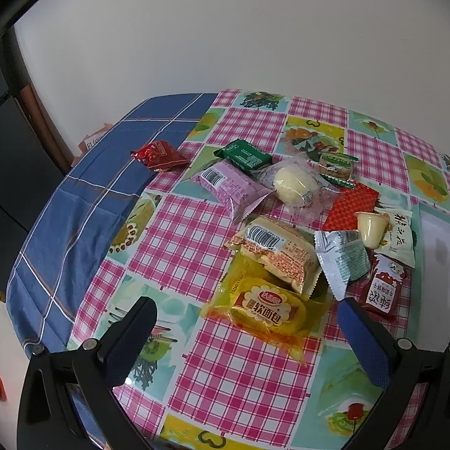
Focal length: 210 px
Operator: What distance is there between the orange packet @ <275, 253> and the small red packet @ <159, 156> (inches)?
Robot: Looks like 9.3 inches.
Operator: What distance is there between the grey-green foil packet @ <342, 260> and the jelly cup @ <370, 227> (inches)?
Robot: Looks like 2.7 inches.
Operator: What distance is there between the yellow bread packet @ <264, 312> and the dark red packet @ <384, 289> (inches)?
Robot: Looks like 5.3 inches.
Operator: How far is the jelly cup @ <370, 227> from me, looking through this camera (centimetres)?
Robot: The depth is 21.5 centimetres.
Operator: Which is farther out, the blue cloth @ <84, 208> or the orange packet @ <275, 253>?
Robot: The blue cloth.
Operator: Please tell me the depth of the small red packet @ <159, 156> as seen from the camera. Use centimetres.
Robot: The depth is 29.5 centimetres.
